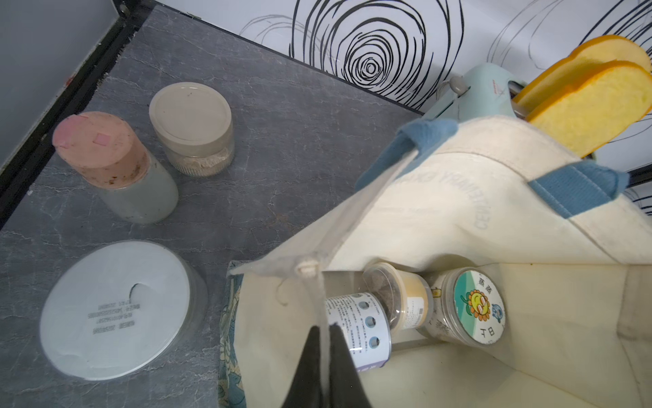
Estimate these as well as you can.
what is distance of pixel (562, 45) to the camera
Pixel (562, 45) sits about 38.6 centimeters away.
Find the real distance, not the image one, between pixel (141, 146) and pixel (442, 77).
approx 51.6 centimeters
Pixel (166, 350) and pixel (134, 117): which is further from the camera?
Pixel (134, 117) is the farther one.
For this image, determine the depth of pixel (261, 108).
About 36.7 centimeters.
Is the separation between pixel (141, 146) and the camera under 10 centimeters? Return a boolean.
False
